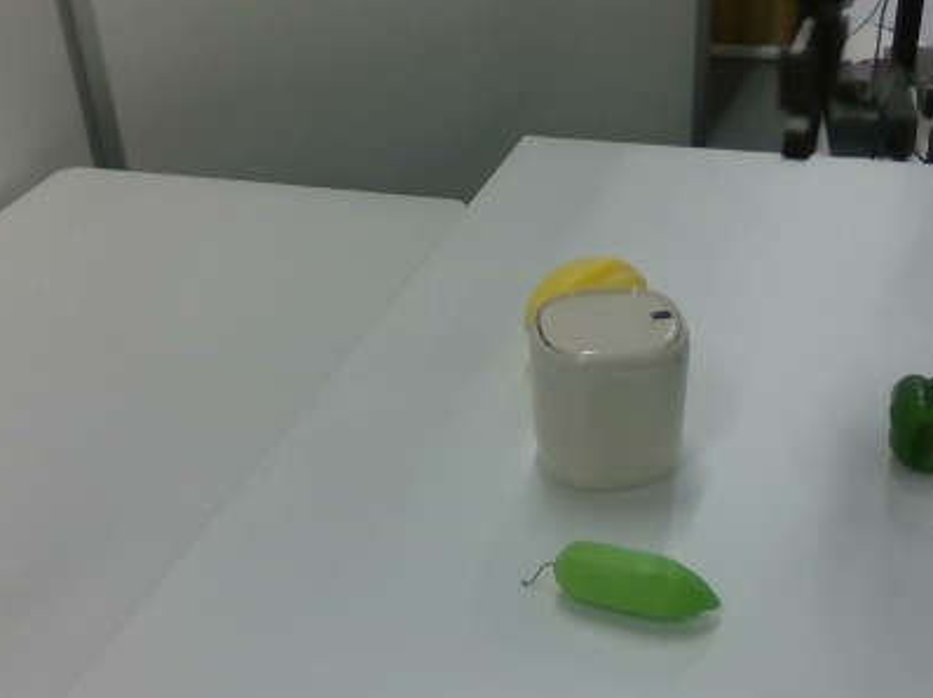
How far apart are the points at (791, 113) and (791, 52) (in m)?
0.067
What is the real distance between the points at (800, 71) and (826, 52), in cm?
3.9
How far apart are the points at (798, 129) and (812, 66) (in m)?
0.068
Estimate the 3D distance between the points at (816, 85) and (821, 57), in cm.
2.1
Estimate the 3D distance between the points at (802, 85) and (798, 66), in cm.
1.7
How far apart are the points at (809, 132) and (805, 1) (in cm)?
10.5
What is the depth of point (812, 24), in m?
1.085
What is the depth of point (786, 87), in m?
1.102
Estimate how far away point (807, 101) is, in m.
1.106
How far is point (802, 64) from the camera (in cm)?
107.8
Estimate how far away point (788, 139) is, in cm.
114.6
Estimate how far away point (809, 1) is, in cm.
107.9
